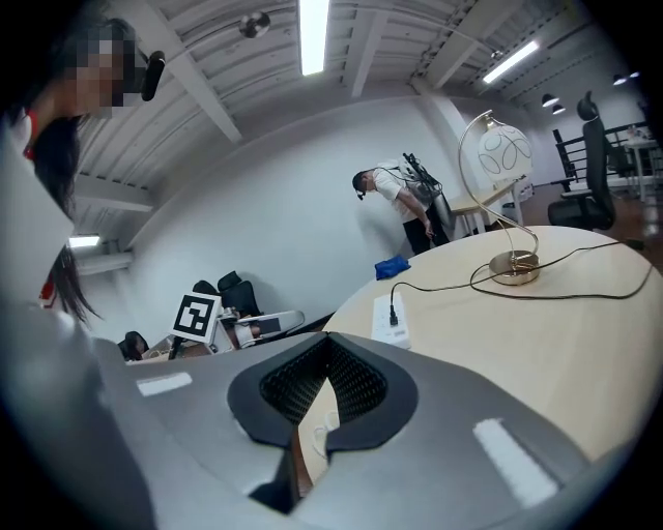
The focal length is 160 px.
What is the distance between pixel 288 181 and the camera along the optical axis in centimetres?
166.8

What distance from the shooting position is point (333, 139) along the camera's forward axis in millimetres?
1639

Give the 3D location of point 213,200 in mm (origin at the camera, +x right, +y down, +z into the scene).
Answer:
(-1463, -760, 1594)

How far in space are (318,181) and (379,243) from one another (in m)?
1.041

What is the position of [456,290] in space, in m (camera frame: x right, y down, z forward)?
(0.346, 0.081, 0.366)

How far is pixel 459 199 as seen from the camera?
159.7 centimetres

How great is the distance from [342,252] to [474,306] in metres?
1.580

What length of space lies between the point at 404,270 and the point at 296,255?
1.349 meters

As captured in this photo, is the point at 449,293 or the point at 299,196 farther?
the point at 299,196

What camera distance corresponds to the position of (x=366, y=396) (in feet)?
0.214

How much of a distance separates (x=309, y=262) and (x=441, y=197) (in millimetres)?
1485

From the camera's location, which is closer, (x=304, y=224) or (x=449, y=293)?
(x=449, y=293)

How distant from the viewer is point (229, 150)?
4.990 feet

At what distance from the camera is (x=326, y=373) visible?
0.324 ft

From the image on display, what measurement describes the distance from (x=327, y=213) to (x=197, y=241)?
1.704 metres

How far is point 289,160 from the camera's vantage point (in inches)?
64.33

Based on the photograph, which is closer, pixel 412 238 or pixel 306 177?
pixel 412 238

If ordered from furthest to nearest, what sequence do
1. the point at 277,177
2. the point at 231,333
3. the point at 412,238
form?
the point at 277,177 > the point at 412,238 > the point at 231,333

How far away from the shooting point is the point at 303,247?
70.13 inches

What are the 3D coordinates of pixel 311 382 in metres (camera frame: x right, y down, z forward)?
(-0.013, 0.077, 0.084)

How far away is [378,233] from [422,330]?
1651 millimetres

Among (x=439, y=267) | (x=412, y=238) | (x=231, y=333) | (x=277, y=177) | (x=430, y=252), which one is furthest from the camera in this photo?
(x=277, y=177)

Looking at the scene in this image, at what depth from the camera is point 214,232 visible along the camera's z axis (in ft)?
5.401
